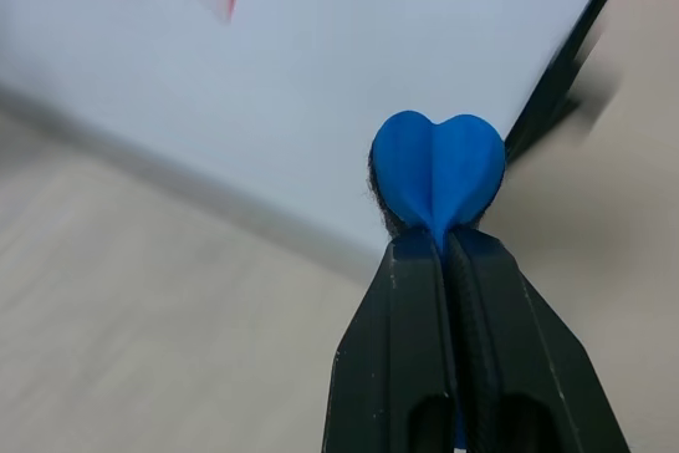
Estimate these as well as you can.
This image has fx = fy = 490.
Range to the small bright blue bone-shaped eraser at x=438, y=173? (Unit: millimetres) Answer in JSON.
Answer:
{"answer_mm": 105}
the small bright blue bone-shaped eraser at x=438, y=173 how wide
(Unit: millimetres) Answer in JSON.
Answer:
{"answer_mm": 29}
